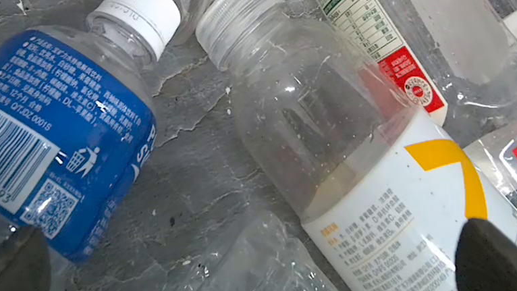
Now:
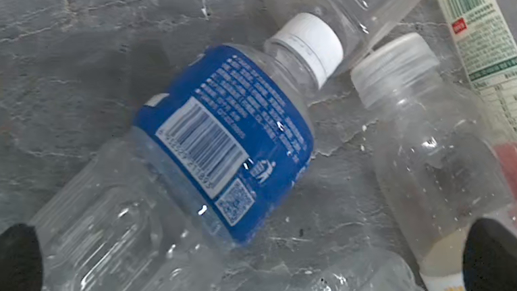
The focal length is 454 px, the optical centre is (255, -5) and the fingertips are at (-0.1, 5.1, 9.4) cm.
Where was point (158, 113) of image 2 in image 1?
out of view
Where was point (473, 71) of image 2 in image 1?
[325, 4]
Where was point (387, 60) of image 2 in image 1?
[226, 9]
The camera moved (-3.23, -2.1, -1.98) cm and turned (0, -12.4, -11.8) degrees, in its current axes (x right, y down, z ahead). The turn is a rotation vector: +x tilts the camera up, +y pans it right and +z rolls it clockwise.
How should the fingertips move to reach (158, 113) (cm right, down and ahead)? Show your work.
In image 1: out of view, so can't triangulate
Depth ≈ 16.9 cm
Right of the camera ≈ -3.6 cm
Down from the camera ≈ 4.1 cm
From the fingertips = (right, down, depth) − fingertips = (-3.6, 4.1, 16.9) − (-0.1, 5.1, 9.4) = (-3.5, -1.0, 7.5) cm
Between the fingers? no
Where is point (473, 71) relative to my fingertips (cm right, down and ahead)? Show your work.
In image 1: (325, 4)
Lens distortion: small
Without the rotation = (325, 4) rotated by (0, 12.4, 11.8) degrees = (426, 30)
Disparity in x = 426 − 473 = -47 px
Pixels from centre = 426 − 255 = 171 px
Depth = (focal length × move right − pixels from centre × move ahead) ÷ disparity = (454 × (-3.23) − 171 × (-1.98)) ÷ (-47) = (-1466.42 − (-338.58)) ÷ (-47) = -1127.84 ÷ (-47) = 24.0 cm
Right of the camera ≈ 11.6 cm
Down from the camera ≈ 3.7 cm
From the fingertips = (right, down, depth) − fingertips = (11.6, 3.7, 24.0) − (-0.1, 5.1, 9.4) = (11.7, -1.4, 14.6) cm
Between the fingers? no
